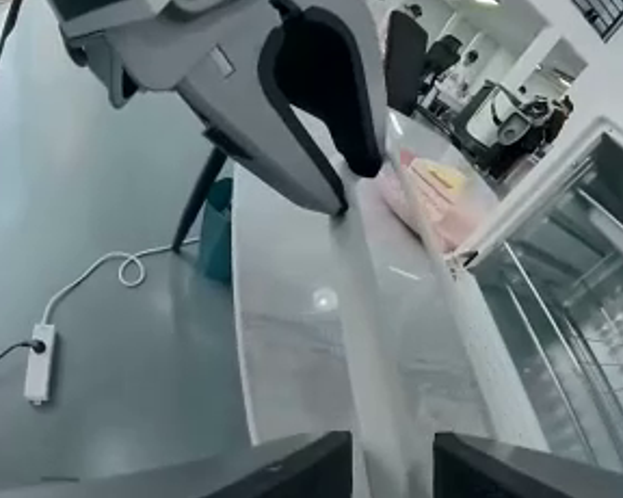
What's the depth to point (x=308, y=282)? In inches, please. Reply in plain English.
The range from the camera to point (x=308, y=282) is 11.5 in.
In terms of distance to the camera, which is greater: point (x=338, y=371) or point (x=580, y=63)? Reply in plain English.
Looking at point (x=338, y=371) and point (x=580, y=63), the one further back is point (x=580, y=63).
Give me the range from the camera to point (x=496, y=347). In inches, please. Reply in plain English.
The z-distance from the camera to point (x=496, y=347) is 11.3 in.
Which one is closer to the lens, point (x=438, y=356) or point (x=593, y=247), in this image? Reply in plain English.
Weighing point (x=438, y=356) against point (x=593, y=247) for camera distance, the nearer is point (x=438, y=356).
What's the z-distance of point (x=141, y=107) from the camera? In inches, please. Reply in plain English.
The scene depth at point (x=141, y=107) is 67.9 in.
